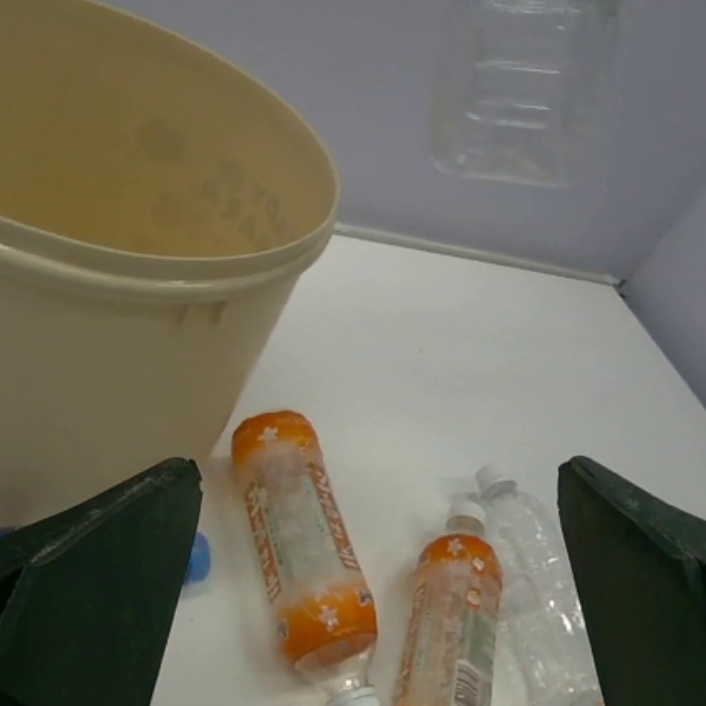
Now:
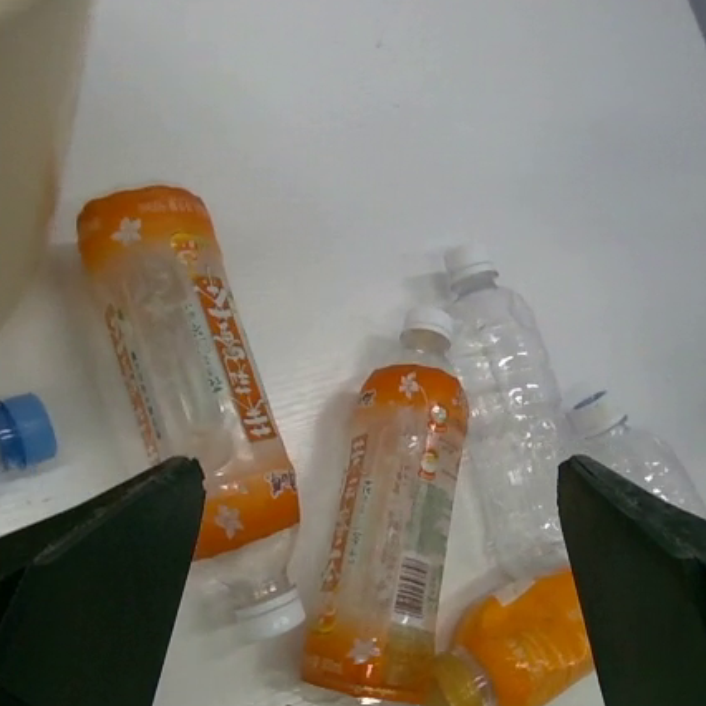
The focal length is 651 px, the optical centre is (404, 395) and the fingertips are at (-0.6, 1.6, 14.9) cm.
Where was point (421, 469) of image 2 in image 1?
[468, 602]
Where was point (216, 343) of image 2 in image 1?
[321, 504]
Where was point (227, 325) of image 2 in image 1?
[328, 496]
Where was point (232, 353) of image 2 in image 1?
[331, 512]
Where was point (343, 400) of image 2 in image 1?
[405, 570]
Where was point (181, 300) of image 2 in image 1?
[300, 475]
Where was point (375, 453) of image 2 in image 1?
[432, 594]
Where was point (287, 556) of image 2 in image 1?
[368, 662]
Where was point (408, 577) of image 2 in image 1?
[463, 679]
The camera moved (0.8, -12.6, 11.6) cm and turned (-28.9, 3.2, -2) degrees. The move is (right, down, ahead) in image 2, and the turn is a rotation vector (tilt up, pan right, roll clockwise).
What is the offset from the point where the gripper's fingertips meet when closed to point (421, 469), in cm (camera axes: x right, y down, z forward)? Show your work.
Same point in image 1: (468, 602)
Lens distortion: small
Corrected for the turn = (468, 602) rotated by (28.9, -3.2, 2) degrees = (428, 267)
Disparity in y = 267 − 469 = -202 px
Pixels from centre = 267 − 395 = -128 px
Depth = (focal length × move down − pixels from centre × move ahead) ÷ disparity = (651 × (-12.6) − (-128) × 11.6) ÷ (-202) = (-8202.6 − (-1484.8)) ÷ (-202) = -6717.8 ÷ (-202) = 33.3 cm
Right of the camera = (x − centre x) × depth ÷ focal length = (421 − 404) × 33.3 ÷ 651 = 0.9 cm
Down from the camera = (y − centre y) × depth ÷ focal length = (469 − 395) × 33.3 ÷ 651 = 3.8 cm
From the fingertips = (right, down, depth) − fingertips = (0.9, 3.8, 33.3) − (-0.6, 1.6, 14.9) = (1.5, 2.2, 18.4) cm
If I closed now, would that point be between the fingertips? no
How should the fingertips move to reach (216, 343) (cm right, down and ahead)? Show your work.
Same point in image 1: (321, 504)
Lens distortion: small
Corrected for the turn = (321, 504) rotated by (28.9, -3.2, 2) degrees = (280, 161)
Disparity in y = 161 − 343 = -182 px
Pixels from centre = 161 − 395 = -234 px
Depth = (focal length × move down − pixels from centre × move ahead) ÷ disparity = (651 × (-12.6) − (-234) × 11.6) ÷ (-182) = (-8202.6 − (-2714.4)) ÷ (-182) = -5488.2 ÷ (-182) = 30.2 cm
Right of the camera = (x − centre x) × depth ÷ focal length = (216 − 404) × 30.2 ÷ 651 = -8.7 cm
Down from the camera = (y − centre y) × depth ÷ focal length = (343 − 395) × 30.2 ÷ 651 = -2.4 cm
From the fingertips = (right, down, depth) − fingertips = (-8.7, -2.4, 30.2) − (-0.6, 1.6, 14.9) = (-8.1, -4.0, 15.3) cm
If I closed now, would that point be between the fingertips? no
